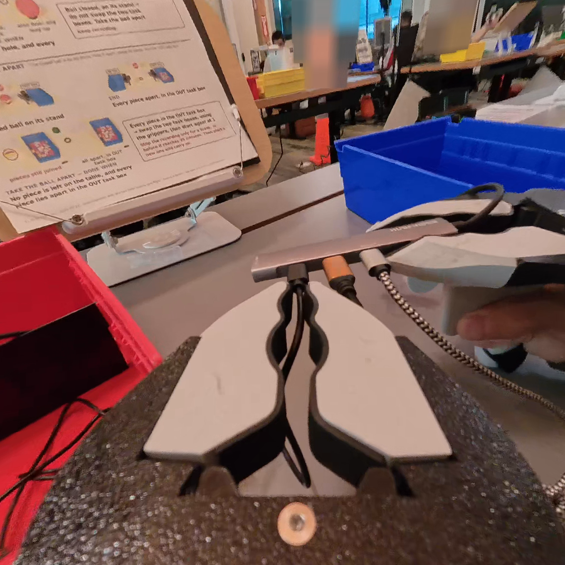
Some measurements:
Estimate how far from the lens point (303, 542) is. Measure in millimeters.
44

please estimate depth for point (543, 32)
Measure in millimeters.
3642

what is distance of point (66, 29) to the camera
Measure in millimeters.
365

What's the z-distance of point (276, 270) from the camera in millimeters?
159

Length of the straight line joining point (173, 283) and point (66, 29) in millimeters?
282

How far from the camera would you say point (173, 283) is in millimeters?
419

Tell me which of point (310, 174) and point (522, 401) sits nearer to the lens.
point (522, 401)

